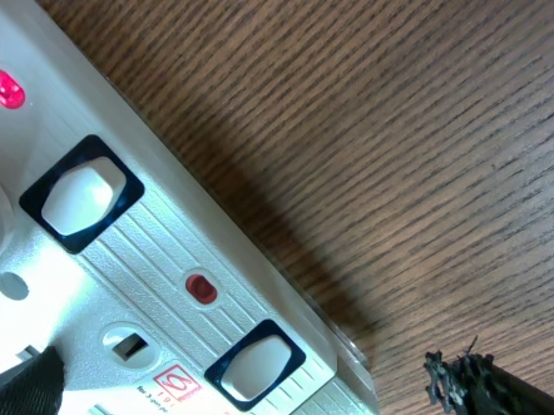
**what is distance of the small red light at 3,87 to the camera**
74 millimeters

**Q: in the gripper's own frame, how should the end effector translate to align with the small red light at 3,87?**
47 millimeters to the left; 63 millimeters up

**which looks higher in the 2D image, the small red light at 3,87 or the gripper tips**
the small red light at 3,87

